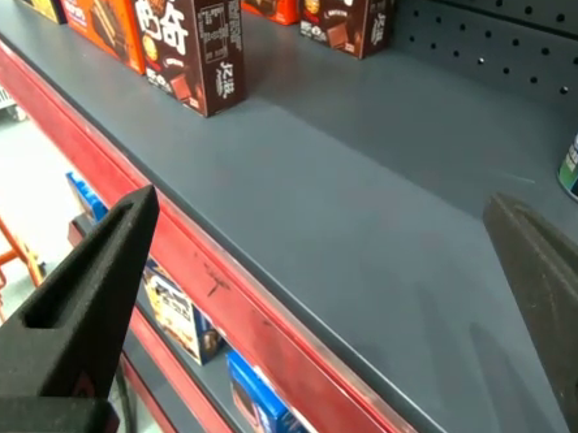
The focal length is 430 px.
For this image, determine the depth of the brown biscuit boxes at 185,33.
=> 0.323m
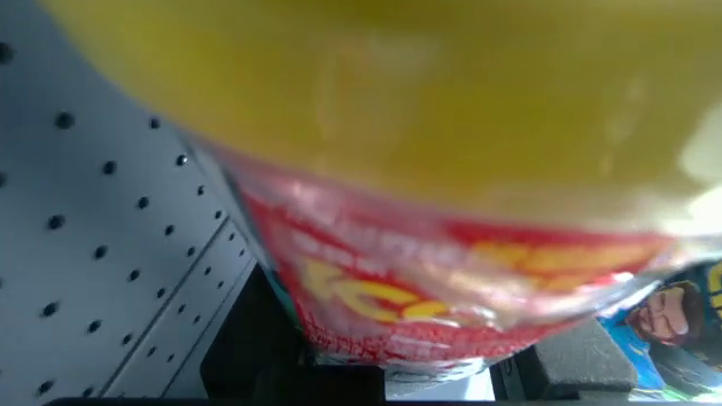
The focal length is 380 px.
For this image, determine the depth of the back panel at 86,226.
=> 0.136m
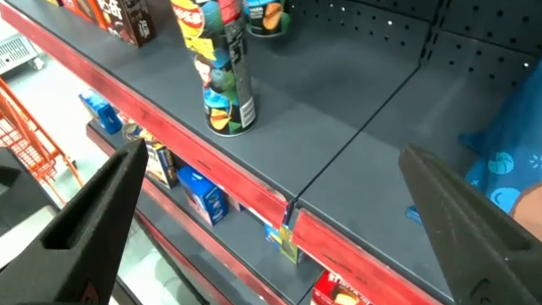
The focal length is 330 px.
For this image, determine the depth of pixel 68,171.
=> 1.680m
